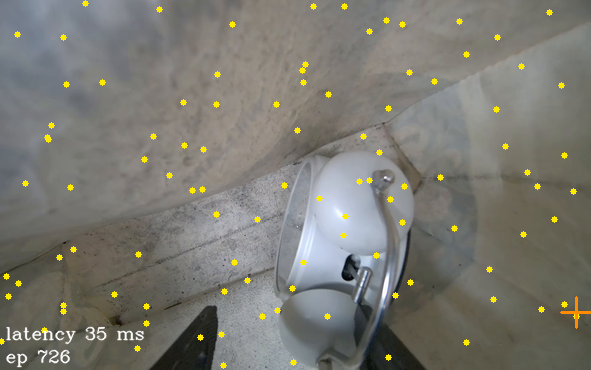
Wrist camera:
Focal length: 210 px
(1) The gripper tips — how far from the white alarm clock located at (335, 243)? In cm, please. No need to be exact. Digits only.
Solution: 4
